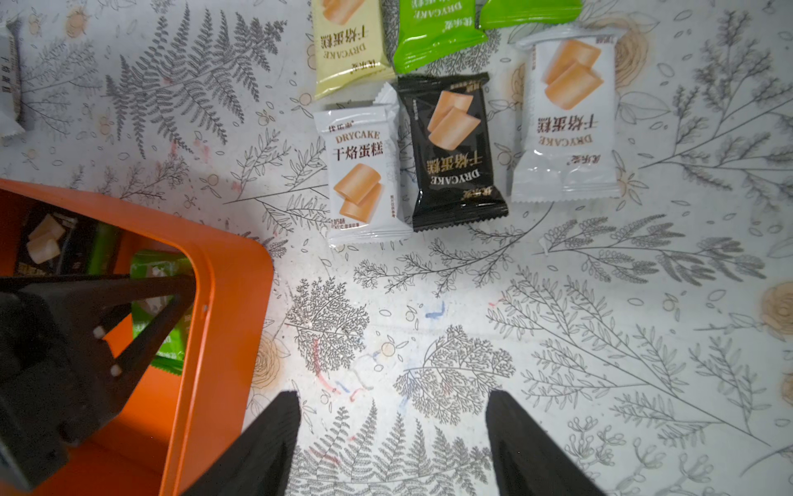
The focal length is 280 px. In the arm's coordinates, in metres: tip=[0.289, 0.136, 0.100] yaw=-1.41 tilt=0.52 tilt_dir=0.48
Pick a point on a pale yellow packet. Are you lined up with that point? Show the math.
Pale yellow packet: at (348, 21)
Going straight down, the gripper lands at: (417, 335)
Error right in the image ≈ -0.041 m
Error up in the image ≈ 0.180 m
Image right, in the arm's axes = (cos(yaw), sin(yaw)) = (cos(-1.41), sin(-1.41)) = (0.160, -0.987)
Image up, in the arm's axes = (-sin(yaw), cos(yaw)) = (0.987, 0.160)
Move = error right × image right + error up × image up = -0.041 × (0.160, -0.987) + 0.180 × (0.987, 0.160) = (0.171, 0.069) m
Goal = tip + move = (0.289, 0.136) + (0.171, 0.069) = (0.460, 0.205) m
Length of the move = √(0.171² + 0.069²) = 0.184 m
Lined up (within 0.02 m)? 0.184 ≥ 0.02, so no
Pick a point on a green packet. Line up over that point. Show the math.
Green packet: at (439, 32)
Going straight down, the gripper lands at: (417, 335)
Error right in the image ≈ 0.014 m
Error up in the image ≈ 0.167 m
Image right, in the arm's axes = (cos(yaw), sin(yaw)) = (cos(-1.41), sin(-1.41)) = (0.160, -0.987)
Image up, in the arm's axes = (-sin(yaw), cos(yaw)) = (0.987, 0.160)
Move = error right × image right + error up × image up = 0.014 × (0.160, -0.987) + 0.167 × (0.987, 0.160) = (0.167, 0.013) m
Goal = tip + move = (0.289, 0.136) + (0.167, 0.013) = (0.456, 0.149) m
Length of the move = √(0.167² + 0.013²) = 0.168 m
Lined up before moving (within 0.02 m)? 0.168 ≥ 0.02, so no
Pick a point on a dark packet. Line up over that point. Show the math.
Dark packet: at (461, 197)
Going straight down, the gripper lands at: (417, 335)
Error right in the image ≈ 0.026 m
Error up in the image ≈ 0.079 m
Image right, in the arm's axes = (cos(yaw), sin(yaw)) = (cos(-1.41), sin(-1.41)) = (0.160, -0.987)
Image up, in the arm's axes = (-sin(yaw), cos(yaw)) = (0.987, 0.160)
Move = error right × image right + error up × image up = 0.026 × (0.160, -0.987) + 0.079 × (0.987, 0.160) = (0.082, -0.013) m
Goal = tip + move = (0.289, 0.136) + (0.082, -0.013) = (0.371, 0.123) m
Length of the move = √(0.082² + (-0.013)²) = 0.083 m
Lined up before moving (within 0.02 m)? 0.083 ≥ 0.02, so no
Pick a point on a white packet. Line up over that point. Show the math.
White packet: at (566, 168)
Going straight down, the gripper lands at: (417, 335)
Error right in the image ≈ 0.083 m
Error up in the image ≈ 0.094 m
Image right, in the arm's axes = (cos(yaw), sin(yaw)) = (cos(-1.41), sin(-1.41)) = (0.160, -0.987)
Image up, in the arm's axes = (-sin(yaw), cos(yaw)) = (0.987, 0.160)
Move = error right × image right + error up × image up = 0.083 × (0.160, -0.987) + 0.094 × (0.987, 0.160) = (0.106, -0.067) m
Goal = tip + move = (0.289, 0.136) + (0.106, -0.067) = (0.395, 0.069) m
Length of the move = √(0.106² + (-0.067)²) = 0.125 m
Lined up before moving (within 0.02 m)? 0.125 ≥ 0.02, so no
